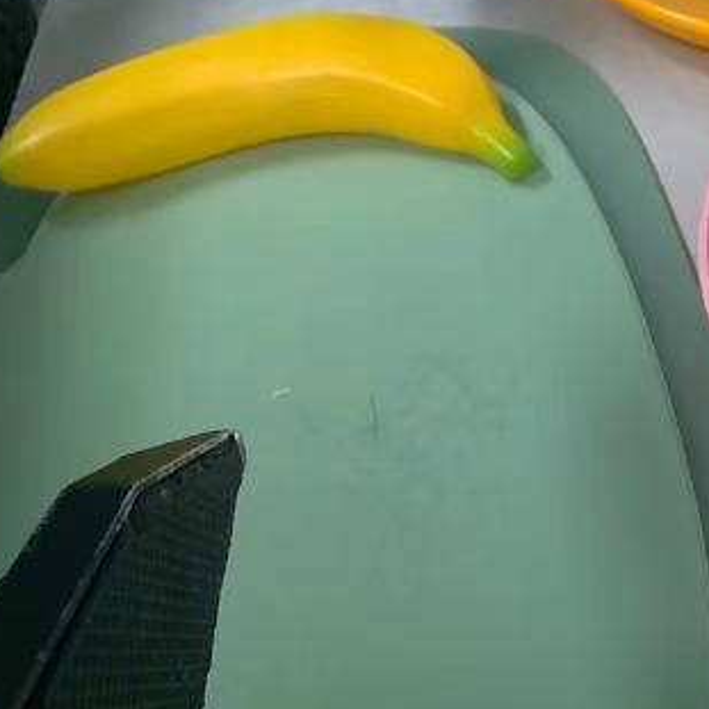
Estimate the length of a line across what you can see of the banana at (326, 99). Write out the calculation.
Real size ≈ 13.8 cm
Endpoints: (38, 106), (496, 96)
Size in pixels = √((496 - 38)² + (106 - 96)²) = 458 px
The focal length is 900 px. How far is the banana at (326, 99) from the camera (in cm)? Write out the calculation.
Depth = focal length × real size / size in pixels = 900 × 13.8 / 458 = 27.1 cm
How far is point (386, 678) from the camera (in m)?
0.181
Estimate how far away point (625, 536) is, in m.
0.193
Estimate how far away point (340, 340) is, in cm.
23.7
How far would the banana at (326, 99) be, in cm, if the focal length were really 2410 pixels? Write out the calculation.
Depth = focal length × real size / size in pixels = 2410 × 13.8 / 458 = 72.6 cm
